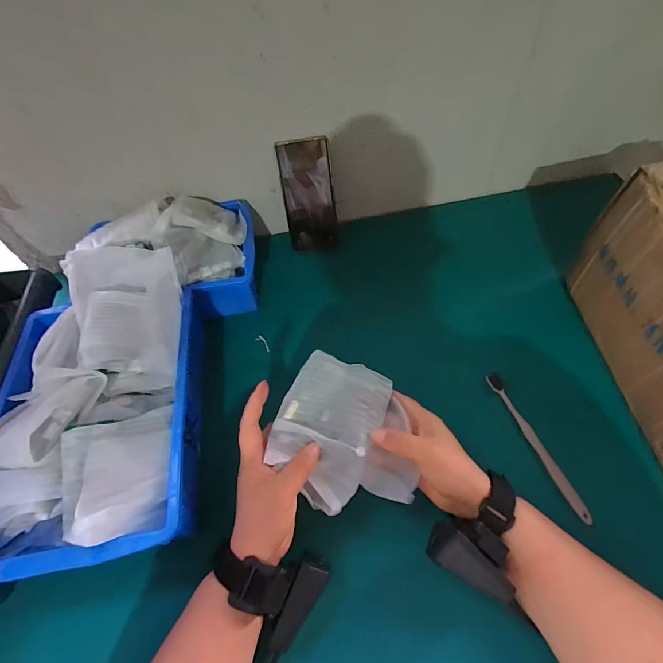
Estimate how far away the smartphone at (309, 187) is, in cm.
55.5
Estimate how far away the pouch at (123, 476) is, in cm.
33.6
